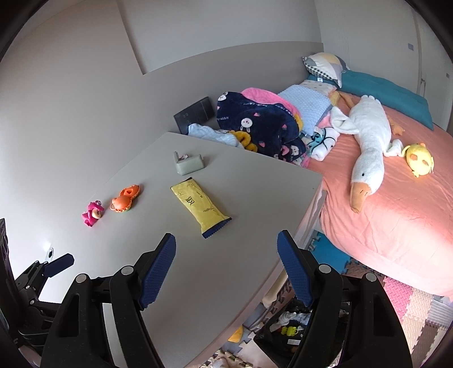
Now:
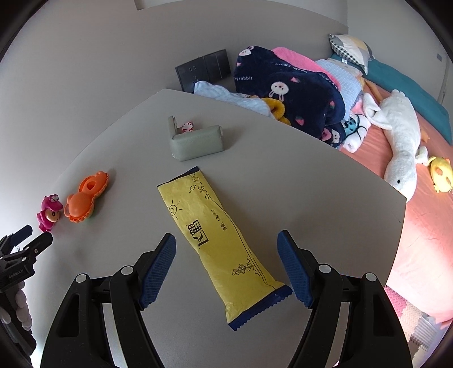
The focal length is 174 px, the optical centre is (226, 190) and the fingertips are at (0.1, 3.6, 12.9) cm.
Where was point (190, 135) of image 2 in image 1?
[185, 161]
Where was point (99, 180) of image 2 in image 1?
[134, 189]
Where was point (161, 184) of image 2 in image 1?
[172, 186]
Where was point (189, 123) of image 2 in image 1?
[185, 155]
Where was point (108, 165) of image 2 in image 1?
[138, 181]
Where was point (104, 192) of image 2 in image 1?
[137, 195]
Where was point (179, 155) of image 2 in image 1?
[180, 171]
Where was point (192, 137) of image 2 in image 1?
[186, 161]
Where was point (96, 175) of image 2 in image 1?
[131, 186]
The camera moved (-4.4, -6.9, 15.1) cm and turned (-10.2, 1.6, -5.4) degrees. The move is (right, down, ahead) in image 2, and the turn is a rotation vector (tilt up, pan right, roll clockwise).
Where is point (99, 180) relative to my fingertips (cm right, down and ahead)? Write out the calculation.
In image 1: (134, 189)
Lens distortion: large, but it mostly cancels out here
Without the rotation = (134, 189) rotated by (10.2, -1.6, 5.4) degrees = (128, 148)
Disparity in y = 148 - 180 = -32 px
Pixels from centre = 148 - 190 = -42 px
Depth = (focal length * move down - pixels from centre * move ahead) / disparity = (174 * (-6.9) - (-42) * 15.1) / (-32) = (-1200.6 - (-634.2)) / (-32) = -566.4 / (-32) = 17.7 cm
Right of the camera: about -16.0 cm
Down from the camera: about -1.3 cm
From the fingertips = (right, down, depth) - fingertips = (-16.0, -1.3, 17.7) - (0.1, 3.6, 12.9) = (-16.1, -4.9, 4.8) cm
Is that point where the fingertips would close? no
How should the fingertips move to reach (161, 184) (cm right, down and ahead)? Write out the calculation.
In image 1: (172, 186)
Lens distortion: small
Without the rotation = (172, 186) rotated by (10.2, -1.6, 5.4) degrees = (167, 149)
Disparity in y = 149 - 184 = -35 px
Pixels from centre = 149 - 190 = -41 px
Depth = (focal length * move down - pixels from centre * move ahead) / disparity = (174 * (-6.9) - (-41) * 15.1) / (-35) = (-1200.6 - (-619.1)) / (-35) = -581.5 / (-35) = 16.6 cm
Right of the camera: about -6.5 cm
Down from the camera: about -0.6 cm
From the fingertips = (right, down, depth) - fingertips = (-6.5, -0.6, 16.6) - (0.1, 3.6, 12.9) = (-6.6, -4.2, 3.7) cm
Is that point where the fingertips would close? no
